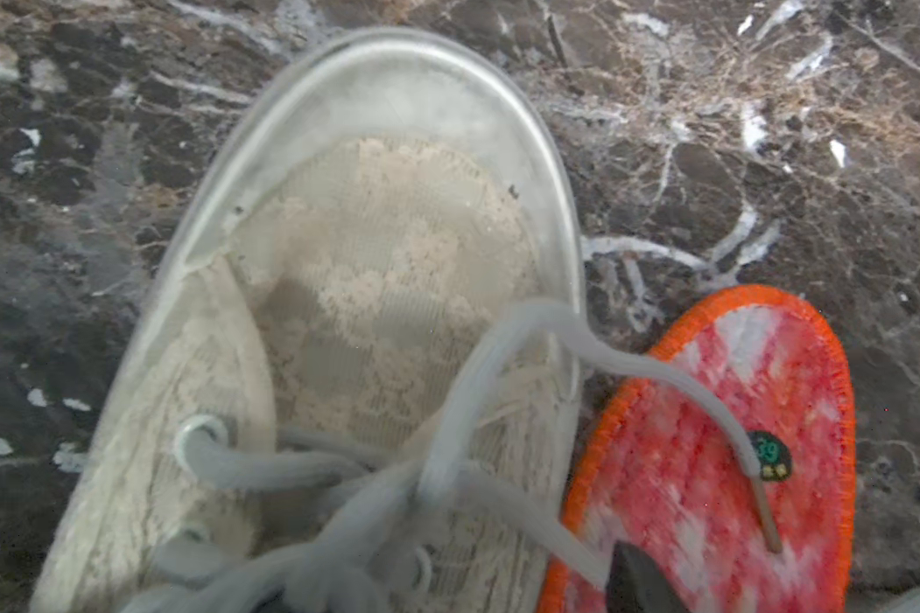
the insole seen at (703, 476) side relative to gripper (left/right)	right
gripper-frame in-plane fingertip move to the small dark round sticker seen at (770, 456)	84 millimeters right / 34 millimeters down
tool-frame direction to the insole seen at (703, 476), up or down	down
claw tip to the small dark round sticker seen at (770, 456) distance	109 millimeters
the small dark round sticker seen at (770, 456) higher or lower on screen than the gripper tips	higher
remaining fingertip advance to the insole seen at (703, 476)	54 millimeters
